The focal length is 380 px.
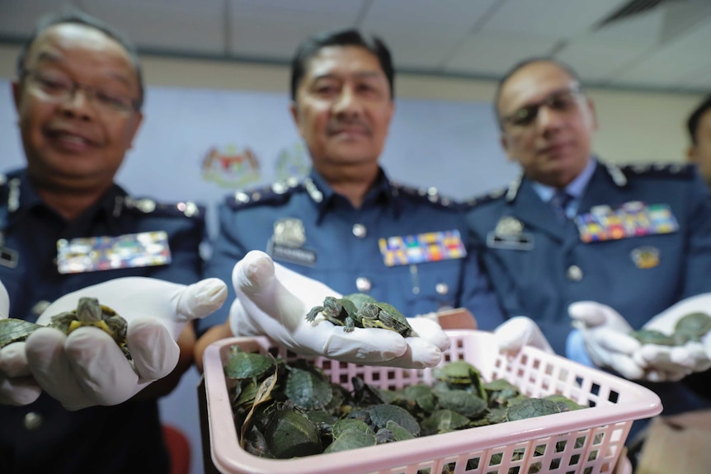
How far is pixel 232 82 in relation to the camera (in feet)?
3.70

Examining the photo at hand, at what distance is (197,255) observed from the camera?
0.83 meters

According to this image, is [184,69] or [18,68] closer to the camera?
[18,68]

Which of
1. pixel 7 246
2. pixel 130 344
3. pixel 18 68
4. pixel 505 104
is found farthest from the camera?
pixel 505 104

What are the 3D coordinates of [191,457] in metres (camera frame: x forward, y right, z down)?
(0.79, -0.34, 0.46)

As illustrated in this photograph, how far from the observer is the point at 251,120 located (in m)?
1.33

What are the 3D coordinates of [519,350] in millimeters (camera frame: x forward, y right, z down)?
(669, 290, 202)

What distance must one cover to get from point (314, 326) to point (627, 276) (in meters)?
0.96

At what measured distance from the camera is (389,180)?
3.40ft

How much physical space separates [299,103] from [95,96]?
450 mm

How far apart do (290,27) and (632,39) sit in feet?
2.75

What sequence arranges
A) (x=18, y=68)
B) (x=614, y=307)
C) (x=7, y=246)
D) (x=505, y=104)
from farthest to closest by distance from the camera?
(x=505, y=104)
(x=614, y=307)
(x=18, y=68)
(x=7, y=246)

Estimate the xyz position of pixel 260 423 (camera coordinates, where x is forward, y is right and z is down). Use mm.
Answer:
(466, -118, 230)

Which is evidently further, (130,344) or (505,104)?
(505,104)

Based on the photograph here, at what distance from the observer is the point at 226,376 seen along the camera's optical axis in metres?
0.52

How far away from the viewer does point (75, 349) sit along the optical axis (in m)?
0.32

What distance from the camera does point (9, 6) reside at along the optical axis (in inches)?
24.2

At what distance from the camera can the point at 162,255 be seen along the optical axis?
0.70 metres

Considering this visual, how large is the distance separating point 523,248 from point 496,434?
2.75 ft

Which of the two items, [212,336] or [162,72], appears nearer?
[212,336]

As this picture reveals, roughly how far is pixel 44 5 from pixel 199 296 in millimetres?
641

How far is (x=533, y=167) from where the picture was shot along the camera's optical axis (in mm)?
1177

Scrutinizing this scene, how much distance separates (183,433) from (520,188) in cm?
113
